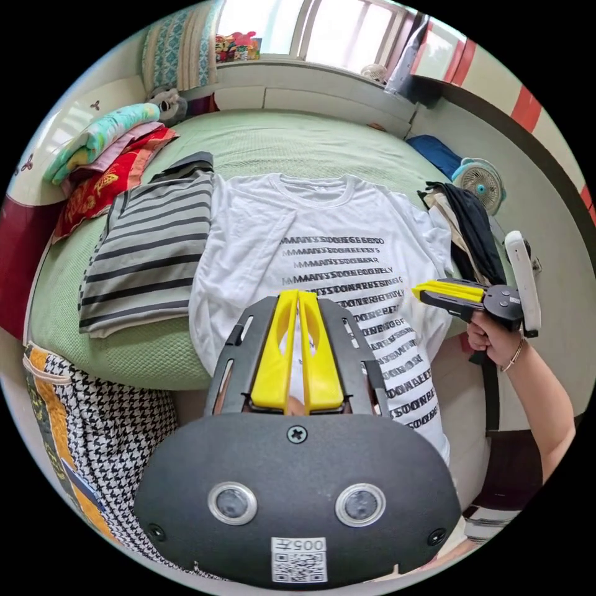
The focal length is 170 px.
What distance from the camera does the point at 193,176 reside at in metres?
0.290

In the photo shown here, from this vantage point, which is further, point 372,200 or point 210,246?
point 372,200

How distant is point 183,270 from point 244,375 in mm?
242

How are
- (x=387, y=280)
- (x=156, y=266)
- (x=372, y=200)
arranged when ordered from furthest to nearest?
(x=372, y=200) > (x=387, y=280) > (x=156, y=266)

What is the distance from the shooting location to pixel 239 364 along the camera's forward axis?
0.239 feet

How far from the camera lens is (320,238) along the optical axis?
32.3cm

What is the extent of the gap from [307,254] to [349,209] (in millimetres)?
180

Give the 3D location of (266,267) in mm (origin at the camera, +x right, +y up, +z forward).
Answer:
(-57, 56, 283)

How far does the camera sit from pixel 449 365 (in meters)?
0.779

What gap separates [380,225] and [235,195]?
13.33 inches

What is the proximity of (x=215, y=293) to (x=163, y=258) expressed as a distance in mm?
108

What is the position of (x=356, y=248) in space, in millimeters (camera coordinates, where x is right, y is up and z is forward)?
(112, 108, 331)

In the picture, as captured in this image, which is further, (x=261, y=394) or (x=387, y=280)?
(x=387, y=280)

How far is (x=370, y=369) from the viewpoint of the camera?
7.4cm

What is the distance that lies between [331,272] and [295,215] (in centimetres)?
14.5

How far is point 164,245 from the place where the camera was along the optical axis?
0.729ft

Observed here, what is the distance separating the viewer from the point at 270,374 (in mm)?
71

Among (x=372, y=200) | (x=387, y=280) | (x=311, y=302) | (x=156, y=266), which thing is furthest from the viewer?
(x=372, y=200)

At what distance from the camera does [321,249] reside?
31.2cm

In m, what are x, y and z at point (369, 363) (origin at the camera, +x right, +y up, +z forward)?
(0.033, -0.029, 0.076)

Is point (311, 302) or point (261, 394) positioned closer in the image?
point (261, 394)

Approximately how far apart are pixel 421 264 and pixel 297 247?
283 millimetres

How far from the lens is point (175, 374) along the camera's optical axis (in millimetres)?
227
